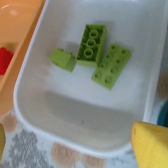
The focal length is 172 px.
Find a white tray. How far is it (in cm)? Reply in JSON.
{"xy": [156, 49], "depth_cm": 18.4}
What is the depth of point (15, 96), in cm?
22.0
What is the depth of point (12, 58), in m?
0.239
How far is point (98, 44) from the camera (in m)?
0.251
